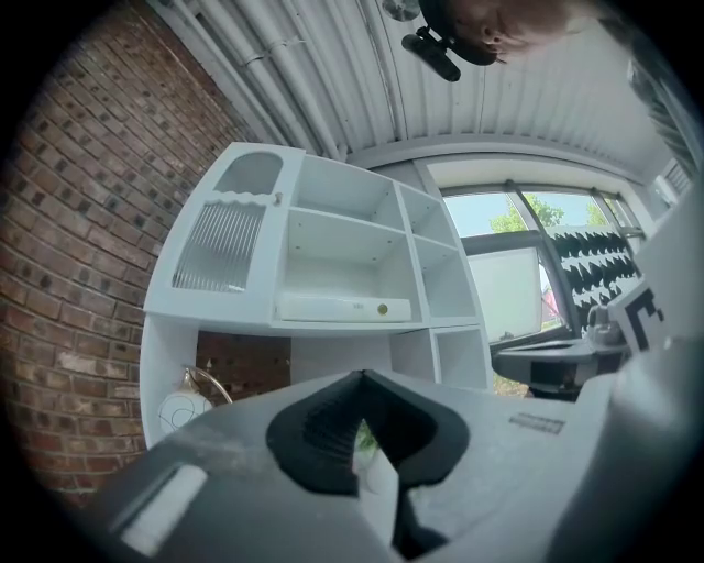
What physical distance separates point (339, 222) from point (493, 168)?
66.30 inches

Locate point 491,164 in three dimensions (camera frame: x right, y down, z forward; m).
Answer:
(1.216, -1.067, 1.039)

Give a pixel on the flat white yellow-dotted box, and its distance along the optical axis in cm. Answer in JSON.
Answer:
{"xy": [343, 308], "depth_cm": 36.2}

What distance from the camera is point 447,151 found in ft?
3.516

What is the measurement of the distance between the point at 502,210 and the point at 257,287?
1.875 meters

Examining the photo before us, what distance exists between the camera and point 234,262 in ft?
0.991

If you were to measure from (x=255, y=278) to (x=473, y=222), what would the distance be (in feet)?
5.217

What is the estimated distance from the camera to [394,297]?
1.895 ft

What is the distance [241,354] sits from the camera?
62.2cm

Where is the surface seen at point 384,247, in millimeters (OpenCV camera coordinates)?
(110, -133, 606)

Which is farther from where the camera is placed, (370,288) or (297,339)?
(297,339)

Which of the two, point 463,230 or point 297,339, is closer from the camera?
point 297,339

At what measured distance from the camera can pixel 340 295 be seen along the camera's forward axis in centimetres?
62.9

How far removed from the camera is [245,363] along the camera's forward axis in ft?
2.075

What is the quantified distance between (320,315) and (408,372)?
35.5 cm

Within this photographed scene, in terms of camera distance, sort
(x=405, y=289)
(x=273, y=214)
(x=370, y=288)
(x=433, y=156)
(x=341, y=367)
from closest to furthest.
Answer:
(x=273, y=214)
(x=405, y=289)
(x=370, y=288)
(x=341, y=367)
(x=433, y=156)

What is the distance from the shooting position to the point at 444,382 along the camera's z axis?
0.614 metres

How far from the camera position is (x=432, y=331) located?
1.409ft
